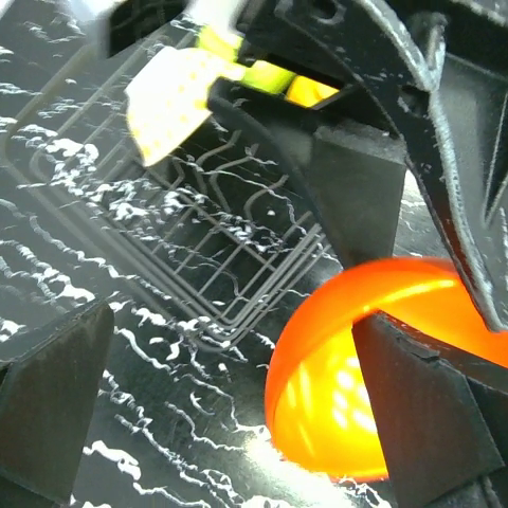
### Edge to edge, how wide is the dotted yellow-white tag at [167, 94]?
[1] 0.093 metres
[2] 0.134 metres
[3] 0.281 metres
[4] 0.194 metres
[1] 0.093 metres

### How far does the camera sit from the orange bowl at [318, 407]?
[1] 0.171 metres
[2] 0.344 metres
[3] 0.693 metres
[1] 0.171 metres

